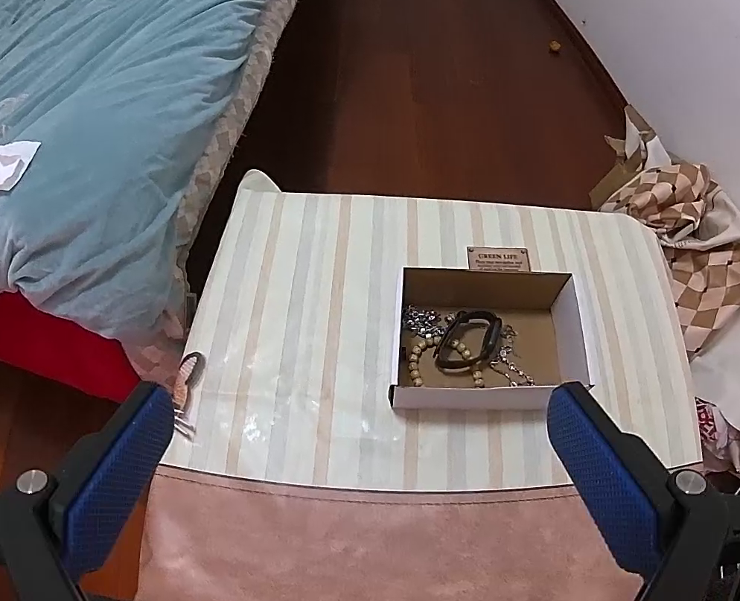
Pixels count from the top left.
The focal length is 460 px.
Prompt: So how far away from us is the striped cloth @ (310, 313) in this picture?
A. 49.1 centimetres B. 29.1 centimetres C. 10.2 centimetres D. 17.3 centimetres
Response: A

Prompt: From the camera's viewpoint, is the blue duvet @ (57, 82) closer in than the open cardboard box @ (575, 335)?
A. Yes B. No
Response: B

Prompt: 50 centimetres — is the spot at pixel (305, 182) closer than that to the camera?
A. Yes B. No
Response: B

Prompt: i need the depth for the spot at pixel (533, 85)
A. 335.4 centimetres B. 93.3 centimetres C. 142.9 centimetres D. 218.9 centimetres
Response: C

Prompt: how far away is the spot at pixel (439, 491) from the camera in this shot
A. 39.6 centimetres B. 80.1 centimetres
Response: A

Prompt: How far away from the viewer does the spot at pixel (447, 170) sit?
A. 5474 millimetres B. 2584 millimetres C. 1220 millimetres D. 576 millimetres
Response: C

